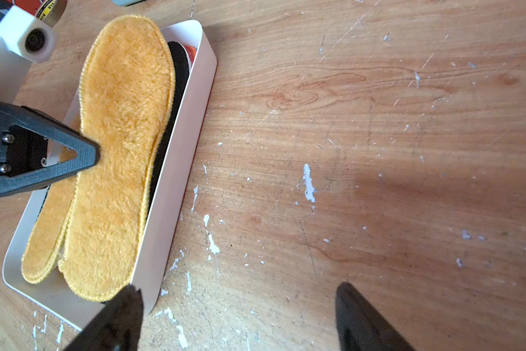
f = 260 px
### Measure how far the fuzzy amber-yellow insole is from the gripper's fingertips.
Approx. 17.2 cm

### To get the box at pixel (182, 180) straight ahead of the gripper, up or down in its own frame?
Down

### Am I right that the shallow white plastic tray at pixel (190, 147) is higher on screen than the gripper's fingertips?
Yes

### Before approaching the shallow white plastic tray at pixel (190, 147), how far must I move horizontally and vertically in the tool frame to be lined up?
Left: 4.6 cm, down: 2.3 cm

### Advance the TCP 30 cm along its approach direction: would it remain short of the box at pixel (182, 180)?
No

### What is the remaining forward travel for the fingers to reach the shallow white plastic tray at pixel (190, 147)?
Approx. 16.2 cm

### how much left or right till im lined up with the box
Left: 5.1 cm

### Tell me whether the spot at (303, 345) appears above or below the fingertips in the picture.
Below

